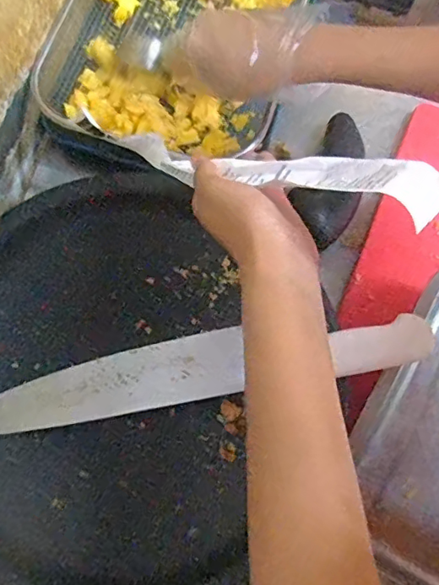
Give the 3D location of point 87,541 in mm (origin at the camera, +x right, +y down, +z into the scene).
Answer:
(-98, 184, 401)

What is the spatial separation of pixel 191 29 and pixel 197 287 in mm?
210

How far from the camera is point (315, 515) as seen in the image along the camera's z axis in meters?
0.261

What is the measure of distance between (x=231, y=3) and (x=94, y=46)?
15.2 cm

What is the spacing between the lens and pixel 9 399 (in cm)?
40.7

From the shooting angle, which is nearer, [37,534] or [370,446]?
[37,534]

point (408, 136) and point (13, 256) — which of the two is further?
point (408, 136)

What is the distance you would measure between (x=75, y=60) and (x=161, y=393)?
12.94 inches

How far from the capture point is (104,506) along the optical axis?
414 millimetres

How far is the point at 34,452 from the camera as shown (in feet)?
1.376

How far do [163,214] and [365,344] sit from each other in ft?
0.653

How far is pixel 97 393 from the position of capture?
1.339 feet

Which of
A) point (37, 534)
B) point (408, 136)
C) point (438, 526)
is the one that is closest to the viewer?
point (37, 534)

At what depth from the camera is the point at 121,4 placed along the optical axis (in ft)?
1.693

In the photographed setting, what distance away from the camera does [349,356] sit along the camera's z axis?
0.396 metres

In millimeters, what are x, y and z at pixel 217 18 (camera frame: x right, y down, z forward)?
(-2, -213, 397)

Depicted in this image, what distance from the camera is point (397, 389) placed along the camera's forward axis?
1.537 ft

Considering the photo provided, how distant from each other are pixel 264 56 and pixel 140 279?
0.207m

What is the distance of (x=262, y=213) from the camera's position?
315 mm

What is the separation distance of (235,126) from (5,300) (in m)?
0.264

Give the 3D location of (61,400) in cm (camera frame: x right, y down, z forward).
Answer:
(-12.1, 8.3, 40.8)

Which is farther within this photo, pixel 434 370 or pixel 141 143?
pixel 434 370

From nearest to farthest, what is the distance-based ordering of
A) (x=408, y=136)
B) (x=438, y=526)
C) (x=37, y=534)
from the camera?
(x=37, y=534), (x=438, y=526), (x=408, y=136)
